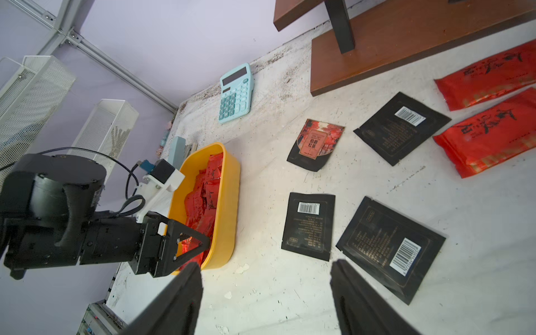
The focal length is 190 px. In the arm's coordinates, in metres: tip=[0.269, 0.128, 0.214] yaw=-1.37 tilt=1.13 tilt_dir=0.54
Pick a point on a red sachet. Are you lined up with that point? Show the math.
Red sachet: pixel (483, 147)
Going straight down, the gripper lands at: (357, 282)
Offset right in the picture ≈ 0.162 m
Offset up in the picture ≈ 0.117 m
Picture right, in the arm's axes = (cos(yaw), sin(yaw)) = (cos(-1.37), sin(-1.37)) = (0.199, -0.980)
Picture up, in the arm's axes = (-sin(yaw), cos(yaw)) = (0.980, 0.199)
Move = offset right × picture right + offset up × picture up = 0.162 × (0.199, -0.980) + 0.117 × (0.980, 0.199) = (0.147, -0.135) m
Target = tip + move = (0.269, 0.128) + (0.147, -0.135) = (0.416, -0.007) m
Distance to move = √(0.147² + (-0.135)²) = 0.200 m
Lined up (within 0.02 m)? 0.200 ≥ 0.02, so no
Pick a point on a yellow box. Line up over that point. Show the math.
Yellow box: pixel (222, 247)
Going straight down, the gripper lands at: (357, 282)
Offset right in the picture ≈ -0.192 m
Offset up in the picture ≈ 0.048 m
Picture right, in the arm's axes = (cos(yaw), sin(yaw)) = (cos(-1.37), sin(-1.37)) = (0.199, -0.980)
Picture up, in the arm's axes = (-sin(yaw), cos(yaw)) = (0.980, 0.199)
Move = offset right × picture right + offset up × picture up = -0.192 × (0.199, -0.980) + 0.048 × (0.980, 0.199) = (0.009, 0.198) m
Target = tip + move = (0.269, 0.128) + (0.009, 0.198) = (0.278, 0.326) m
Distance to move = √(0.009² + 0.198²) = 0.198 m
Already lined up (within 0.02 m)? 0.198 ≥ 0.02, so no
